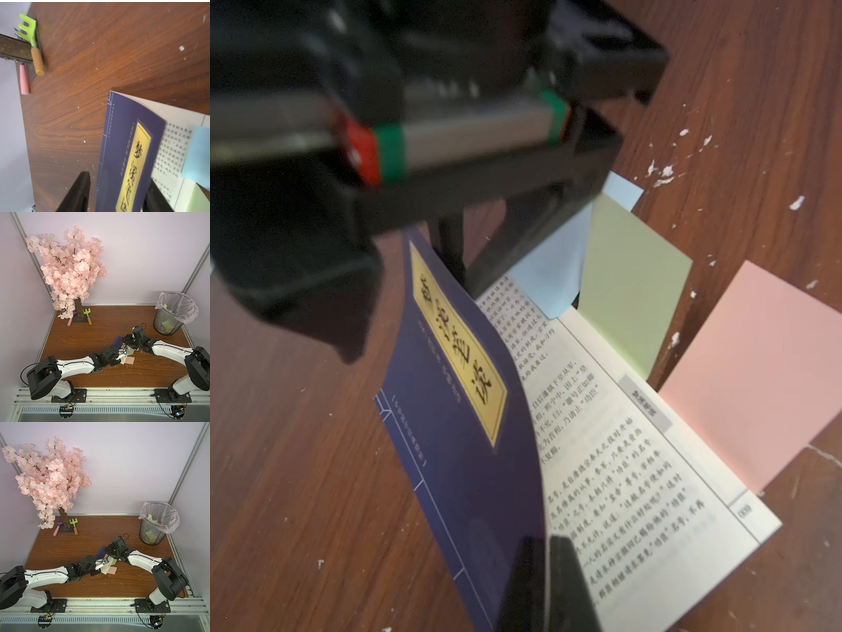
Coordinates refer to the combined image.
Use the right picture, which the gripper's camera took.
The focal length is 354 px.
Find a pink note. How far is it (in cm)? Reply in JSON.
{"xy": [775, 371], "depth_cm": 14.6}
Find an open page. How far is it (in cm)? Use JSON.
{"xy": [633, 493], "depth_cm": 15.5}
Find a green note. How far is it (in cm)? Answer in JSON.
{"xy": [635, 284], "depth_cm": 18.0}
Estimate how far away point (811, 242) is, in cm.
15.3
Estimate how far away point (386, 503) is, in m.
0.21
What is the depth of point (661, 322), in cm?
17.0
